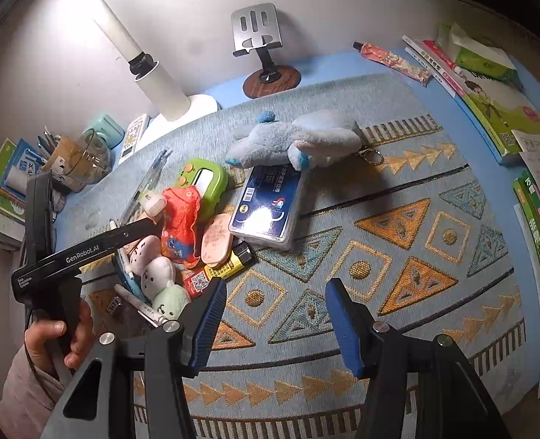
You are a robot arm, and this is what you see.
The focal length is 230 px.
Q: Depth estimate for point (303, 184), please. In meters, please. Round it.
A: 0.21
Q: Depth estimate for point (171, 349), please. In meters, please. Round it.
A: 0.06
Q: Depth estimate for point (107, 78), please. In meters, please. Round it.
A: 0.27
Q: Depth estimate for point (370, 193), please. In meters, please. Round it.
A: 0.21
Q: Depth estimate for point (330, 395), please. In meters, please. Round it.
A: 0.15
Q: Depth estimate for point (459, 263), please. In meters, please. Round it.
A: 0.16
